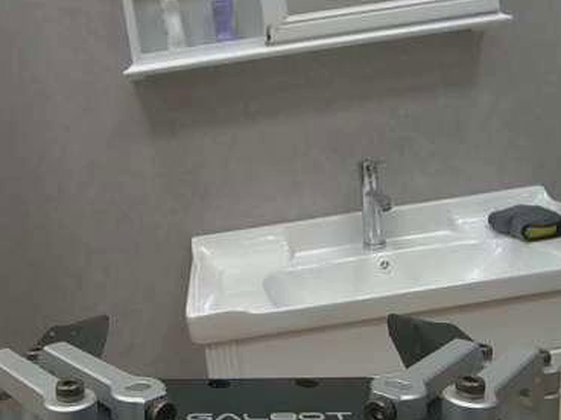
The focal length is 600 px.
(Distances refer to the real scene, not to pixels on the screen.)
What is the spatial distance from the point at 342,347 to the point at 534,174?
745 millimetres

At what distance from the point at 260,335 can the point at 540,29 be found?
37.80 inches

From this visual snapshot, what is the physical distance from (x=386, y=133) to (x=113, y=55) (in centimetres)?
62.7

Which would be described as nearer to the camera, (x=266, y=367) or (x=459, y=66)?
(x=266, y=367)

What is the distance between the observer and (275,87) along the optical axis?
1312 millimetres

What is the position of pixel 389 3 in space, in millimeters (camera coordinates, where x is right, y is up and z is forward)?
(215, 411, 1202)

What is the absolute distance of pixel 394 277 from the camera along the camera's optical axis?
4.158 feet

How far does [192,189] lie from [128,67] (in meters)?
0.30

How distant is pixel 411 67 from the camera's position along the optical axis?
134.4 cm

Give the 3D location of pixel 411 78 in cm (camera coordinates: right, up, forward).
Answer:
(28.5, 29.2, 134.8)

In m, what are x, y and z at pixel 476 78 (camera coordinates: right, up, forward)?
(0.432, 0.293, 1.367)

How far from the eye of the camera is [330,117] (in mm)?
1338

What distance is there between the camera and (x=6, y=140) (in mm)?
1255

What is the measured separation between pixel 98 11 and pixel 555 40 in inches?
39.76

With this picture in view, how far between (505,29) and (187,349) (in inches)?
39.75

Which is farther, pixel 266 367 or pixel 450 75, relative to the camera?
pixel 450 75

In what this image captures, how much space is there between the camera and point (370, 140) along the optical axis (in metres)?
1.36

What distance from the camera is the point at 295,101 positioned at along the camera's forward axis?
1.32m

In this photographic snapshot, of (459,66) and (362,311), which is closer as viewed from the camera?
(362,311)

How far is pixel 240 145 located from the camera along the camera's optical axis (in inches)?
52.04

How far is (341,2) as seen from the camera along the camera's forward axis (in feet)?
4.03
